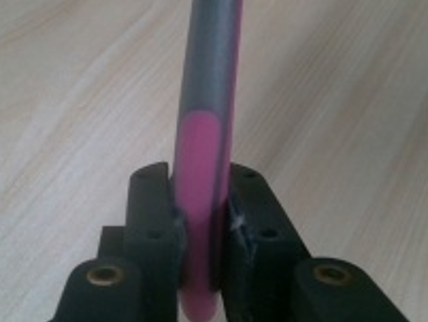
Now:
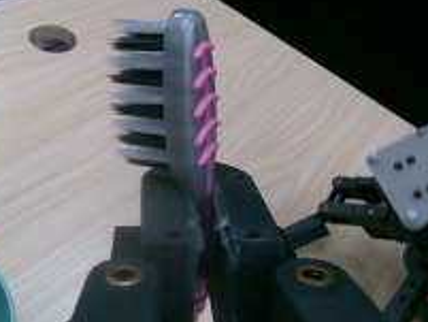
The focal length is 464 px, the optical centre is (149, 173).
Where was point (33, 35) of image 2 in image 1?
out of view
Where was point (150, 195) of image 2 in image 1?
on the gripper
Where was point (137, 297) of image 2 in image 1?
on the gripper
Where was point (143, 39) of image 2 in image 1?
moved
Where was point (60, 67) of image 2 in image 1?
out of view
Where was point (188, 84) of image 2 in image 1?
moved
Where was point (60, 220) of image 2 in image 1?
out of view
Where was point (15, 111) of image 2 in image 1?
out of view
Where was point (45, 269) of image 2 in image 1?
out of view
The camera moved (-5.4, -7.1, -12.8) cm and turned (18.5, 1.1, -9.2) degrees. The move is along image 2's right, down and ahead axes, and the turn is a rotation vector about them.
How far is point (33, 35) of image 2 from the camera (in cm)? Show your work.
Same point in image 1: out of view, so can't triangulate
Estimated depth ~ 47.9 cm
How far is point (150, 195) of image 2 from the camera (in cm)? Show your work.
Same point in image 1: it moves with the camera, so can't triangulate
Estimated depth ~ 9.2 cm
